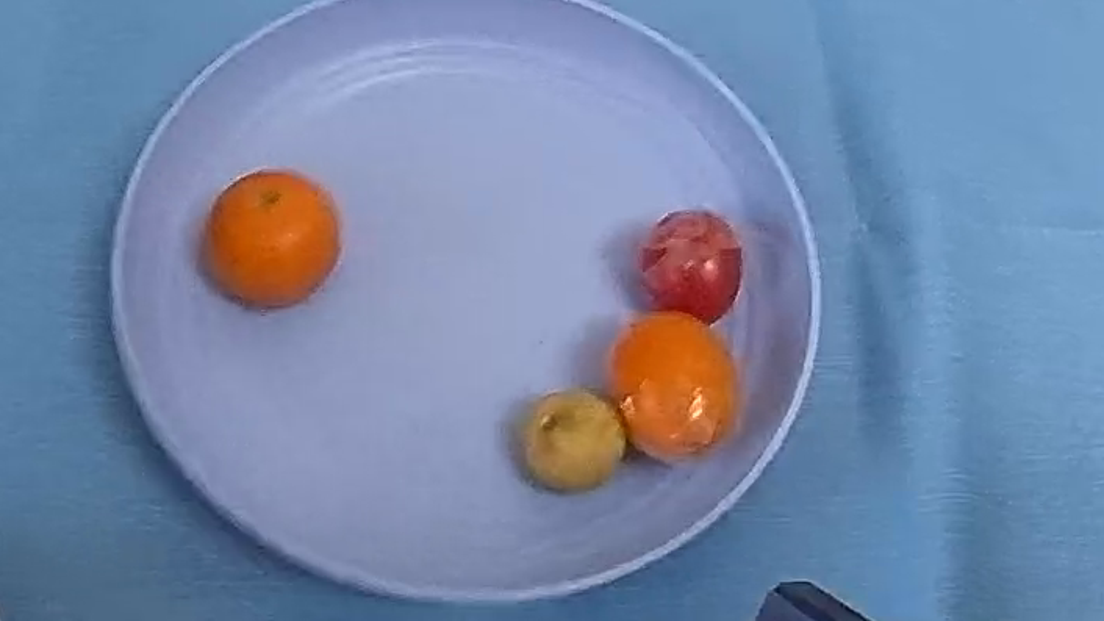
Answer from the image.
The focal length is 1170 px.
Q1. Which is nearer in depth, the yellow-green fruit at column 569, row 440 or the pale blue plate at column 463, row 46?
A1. the yellow-green fruit

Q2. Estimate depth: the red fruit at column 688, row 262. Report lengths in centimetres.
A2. 31.6 centimetres

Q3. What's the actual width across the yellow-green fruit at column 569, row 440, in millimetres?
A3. 29 millimetres

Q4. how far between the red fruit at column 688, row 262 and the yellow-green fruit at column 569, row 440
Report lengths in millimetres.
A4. 63 millimetres

